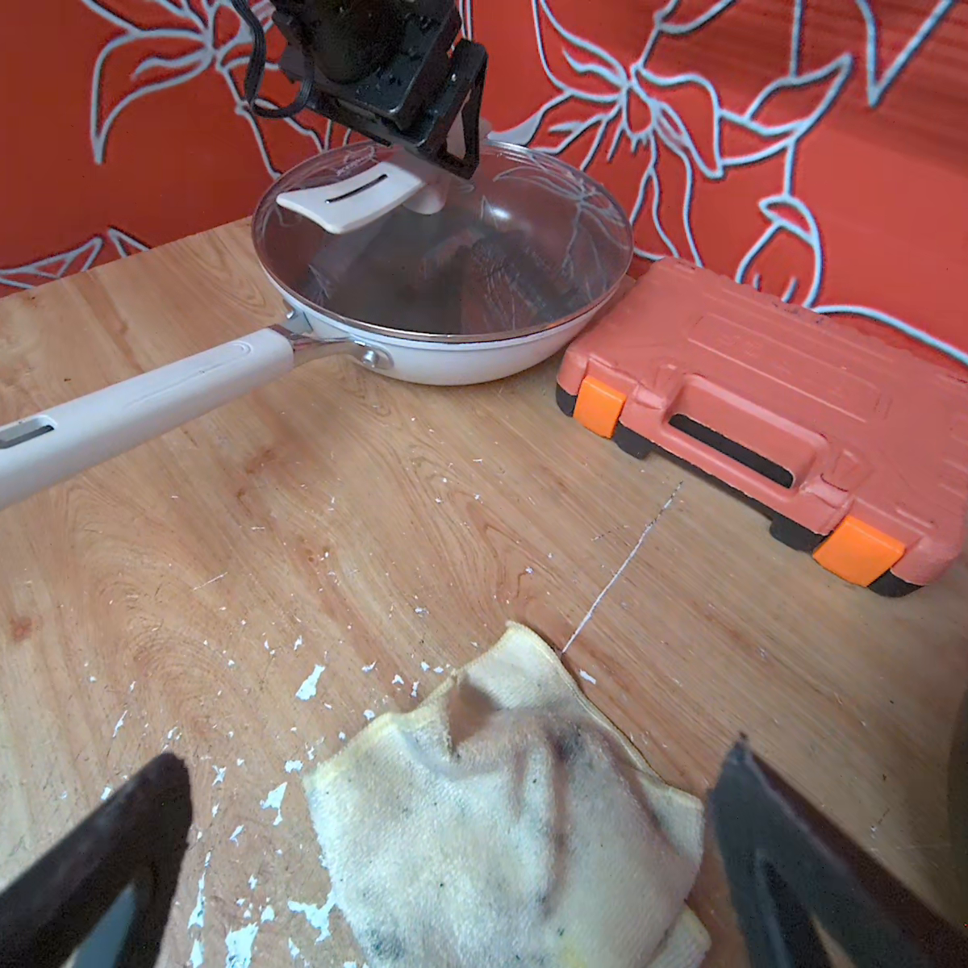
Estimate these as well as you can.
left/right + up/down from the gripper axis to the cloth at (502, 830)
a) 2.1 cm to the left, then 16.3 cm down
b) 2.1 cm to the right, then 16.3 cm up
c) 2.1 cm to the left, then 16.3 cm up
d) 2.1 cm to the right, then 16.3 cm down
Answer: d
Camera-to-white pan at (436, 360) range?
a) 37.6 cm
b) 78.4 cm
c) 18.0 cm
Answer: a
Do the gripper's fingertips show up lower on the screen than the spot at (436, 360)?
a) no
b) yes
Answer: b
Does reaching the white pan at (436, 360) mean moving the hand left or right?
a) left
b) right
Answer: a
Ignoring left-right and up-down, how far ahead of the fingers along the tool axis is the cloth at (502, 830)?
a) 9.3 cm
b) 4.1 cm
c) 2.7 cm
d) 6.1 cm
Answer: a
